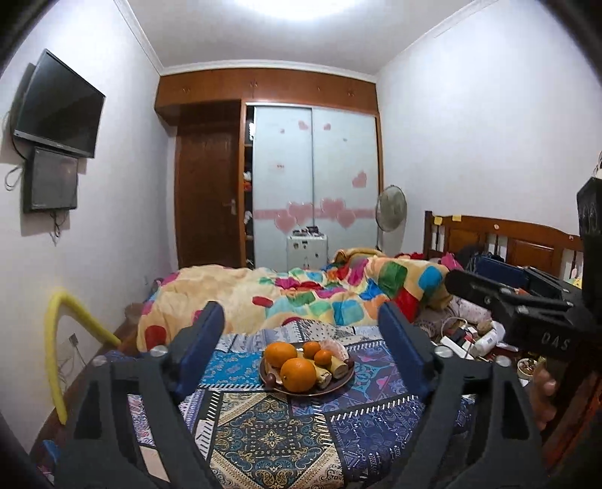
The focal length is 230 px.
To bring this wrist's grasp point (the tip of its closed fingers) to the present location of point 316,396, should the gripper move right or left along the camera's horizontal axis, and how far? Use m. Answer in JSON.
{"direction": "right", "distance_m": 0.026}

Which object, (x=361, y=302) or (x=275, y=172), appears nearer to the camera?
(x=361, y=302)

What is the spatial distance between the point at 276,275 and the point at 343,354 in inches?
34.36

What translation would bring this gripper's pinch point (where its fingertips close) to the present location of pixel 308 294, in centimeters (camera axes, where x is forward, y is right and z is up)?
(84.6, 2.9, -18.7)

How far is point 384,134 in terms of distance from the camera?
2.311 metres

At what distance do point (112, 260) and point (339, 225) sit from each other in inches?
85.49

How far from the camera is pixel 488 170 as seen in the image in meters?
1.081

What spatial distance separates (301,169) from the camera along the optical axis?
90.70 inches

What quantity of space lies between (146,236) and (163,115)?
1.433 meters

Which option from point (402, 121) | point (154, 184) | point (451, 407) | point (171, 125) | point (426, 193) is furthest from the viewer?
point (171, 125)

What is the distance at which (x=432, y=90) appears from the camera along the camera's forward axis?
141.2 cm

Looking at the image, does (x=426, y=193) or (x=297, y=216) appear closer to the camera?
(x=426, y=193)

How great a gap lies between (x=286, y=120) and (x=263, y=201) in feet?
2.968

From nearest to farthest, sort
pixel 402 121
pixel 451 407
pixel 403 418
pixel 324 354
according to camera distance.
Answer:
pixel 451 407
pixel 403 418
pixel 324 354
pixel 402 121

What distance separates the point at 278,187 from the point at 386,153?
4.127 feet

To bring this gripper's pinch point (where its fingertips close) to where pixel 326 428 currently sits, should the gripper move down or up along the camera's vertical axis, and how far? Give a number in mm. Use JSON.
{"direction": "down", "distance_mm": 255}

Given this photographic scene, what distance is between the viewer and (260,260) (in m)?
2.327

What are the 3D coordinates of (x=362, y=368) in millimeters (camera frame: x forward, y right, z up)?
(432, 129, -270)

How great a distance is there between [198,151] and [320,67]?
1.839 m

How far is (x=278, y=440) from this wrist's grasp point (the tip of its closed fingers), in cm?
28.8

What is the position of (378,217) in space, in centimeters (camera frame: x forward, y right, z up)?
(195.6, 67.0, 22.0)

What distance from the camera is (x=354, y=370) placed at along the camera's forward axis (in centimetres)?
42.8

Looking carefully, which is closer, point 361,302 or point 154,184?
point 361,302

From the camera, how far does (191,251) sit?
273.4 cm

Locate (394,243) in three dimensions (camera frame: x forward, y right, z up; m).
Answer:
(2.234, 0.938, -0.014)

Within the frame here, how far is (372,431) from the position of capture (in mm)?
252

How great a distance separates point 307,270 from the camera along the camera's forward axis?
4.668 ft
